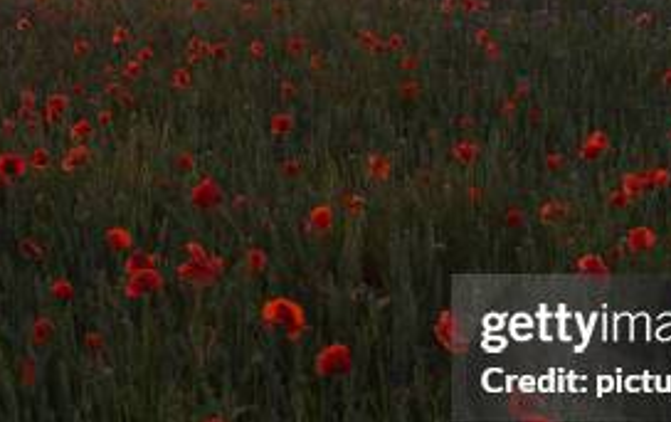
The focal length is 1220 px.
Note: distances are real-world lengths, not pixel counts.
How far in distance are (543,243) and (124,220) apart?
1173mm

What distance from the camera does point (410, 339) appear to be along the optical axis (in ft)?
8.61

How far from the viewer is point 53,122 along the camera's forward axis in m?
4.71

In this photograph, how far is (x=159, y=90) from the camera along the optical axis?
17.7ft

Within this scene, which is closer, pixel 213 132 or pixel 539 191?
pixel 539 191

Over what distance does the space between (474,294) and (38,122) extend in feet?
6.96

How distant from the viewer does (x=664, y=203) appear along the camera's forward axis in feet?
11.8

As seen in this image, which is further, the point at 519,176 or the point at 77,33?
the point at 77,33

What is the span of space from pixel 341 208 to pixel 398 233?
0.22 m

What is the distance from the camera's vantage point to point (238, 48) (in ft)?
21.4

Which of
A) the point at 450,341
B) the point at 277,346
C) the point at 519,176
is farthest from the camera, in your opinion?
the point at 519,176

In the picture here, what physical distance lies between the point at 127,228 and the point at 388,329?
3.08ft

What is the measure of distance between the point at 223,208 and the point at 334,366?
1466 mm

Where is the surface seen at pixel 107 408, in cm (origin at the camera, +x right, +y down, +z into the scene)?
(-44, 38, 233)

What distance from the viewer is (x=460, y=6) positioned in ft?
26.5

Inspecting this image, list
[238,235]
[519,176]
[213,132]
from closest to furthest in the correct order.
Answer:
1. [238,235]
2. [519,176]
3. [213,132]

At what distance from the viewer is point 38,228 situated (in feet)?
11.2

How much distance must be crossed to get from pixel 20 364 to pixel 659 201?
2.04 m

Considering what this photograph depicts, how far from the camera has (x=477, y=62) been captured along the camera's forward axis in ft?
20.2

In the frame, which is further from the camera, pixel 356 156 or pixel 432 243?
pixel 356 156

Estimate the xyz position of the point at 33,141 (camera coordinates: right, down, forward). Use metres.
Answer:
(-1.05, -0.24, 4.21)

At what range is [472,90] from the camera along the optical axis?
17.3 ft

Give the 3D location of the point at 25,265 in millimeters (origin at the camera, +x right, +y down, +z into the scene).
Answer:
(-832, 145, 3257)
